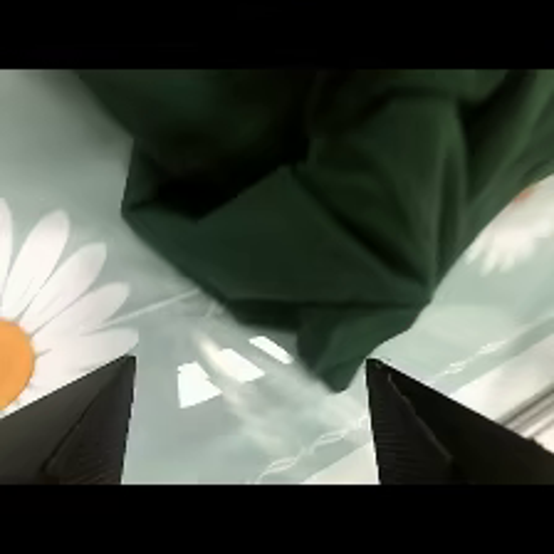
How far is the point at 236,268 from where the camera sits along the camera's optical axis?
0.801 ft

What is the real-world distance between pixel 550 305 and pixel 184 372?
295 millimetres

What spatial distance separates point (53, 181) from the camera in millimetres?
212

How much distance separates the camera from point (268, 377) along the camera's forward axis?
0.290 m

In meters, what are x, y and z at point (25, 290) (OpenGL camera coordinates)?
(-0.084, -0.001, -0.216)

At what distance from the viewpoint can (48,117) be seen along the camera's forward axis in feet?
0.674

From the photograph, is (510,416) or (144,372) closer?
(144,372)

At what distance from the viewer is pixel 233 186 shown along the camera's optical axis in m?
0.249

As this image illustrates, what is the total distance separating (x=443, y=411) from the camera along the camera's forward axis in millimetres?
92

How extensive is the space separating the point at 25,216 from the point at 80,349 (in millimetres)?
56

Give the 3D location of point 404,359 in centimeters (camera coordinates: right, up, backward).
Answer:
(8.5, -4.3, -34.4)

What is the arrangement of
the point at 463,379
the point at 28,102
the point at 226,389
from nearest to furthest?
1. the point at 28,102
2. the point at 226,389
3. the point at 463,379

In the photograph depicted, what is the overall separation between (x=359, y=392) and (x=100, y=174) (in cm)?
18.7

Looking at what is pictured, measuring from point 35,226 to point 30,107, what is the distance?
41mm

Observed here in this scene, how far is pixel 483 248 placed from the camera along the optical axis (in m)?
0.362

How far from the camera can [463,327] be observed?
1.225 ft

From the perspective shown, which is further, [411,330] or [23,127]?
[411,330]

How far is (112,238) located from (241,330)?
76 millimetres

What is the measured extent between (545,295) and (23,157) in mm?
360

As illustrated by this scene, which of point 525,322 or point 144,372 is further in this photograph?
point 525,322

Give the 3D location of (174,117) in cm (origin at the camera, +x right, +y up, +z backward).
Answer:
(-3.2, 6.4, -22.6)

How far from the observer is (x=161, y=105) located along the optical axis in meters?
0.221

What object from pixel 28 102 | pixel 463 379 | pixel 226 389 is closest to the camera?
pixel 28 102
